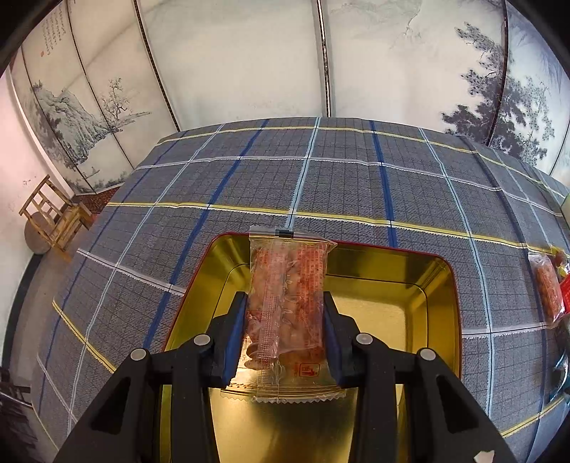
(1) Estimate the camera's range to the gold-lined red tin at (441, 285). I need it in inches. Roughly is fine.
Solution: 5 inches
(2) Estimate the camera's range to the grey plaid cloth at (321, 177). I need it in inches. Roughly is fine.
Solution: 10 inches
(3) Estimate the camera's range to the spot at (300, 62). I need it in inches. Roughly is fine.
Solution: 16 inches
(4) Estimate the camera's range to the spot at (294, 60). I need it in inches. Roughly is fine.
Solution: 16 inches
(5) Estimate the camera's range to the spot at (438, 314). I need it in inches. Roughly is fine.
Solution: 5 inches
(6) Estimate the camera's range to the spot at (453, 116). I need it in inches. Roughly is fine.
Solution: 15 inches
